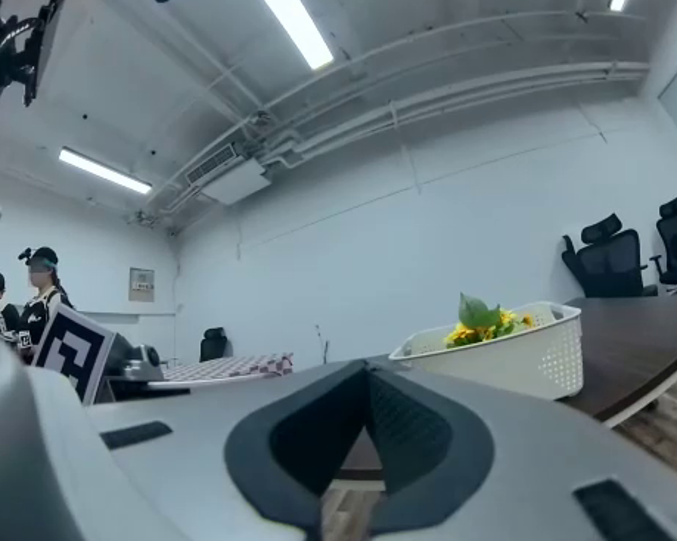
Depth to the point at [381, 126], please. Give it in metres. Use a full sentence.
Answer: The range from the camera to the point at [381, 126] is 1.95m.
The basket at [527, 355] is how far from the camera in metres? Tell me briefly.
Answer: The basket at [527, 355] lies at roughly 0.27m from the camera.
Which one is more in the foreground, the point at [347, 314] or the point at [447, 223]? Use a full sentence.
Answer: Comparing the point at [347, 314] and the point at [447, 223], the smaller distance from the camera belongs to the point at [447, 223].
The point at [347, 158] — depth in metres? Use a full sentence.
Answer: The distance from the camera to the point at [347, 158] is 2.55m.
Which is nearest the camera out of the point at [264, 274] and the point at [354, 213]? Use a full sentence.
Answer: The point at [264, 274] and the point at [354, 213] differ in depth, and the closer of them is the point at [354, 213].
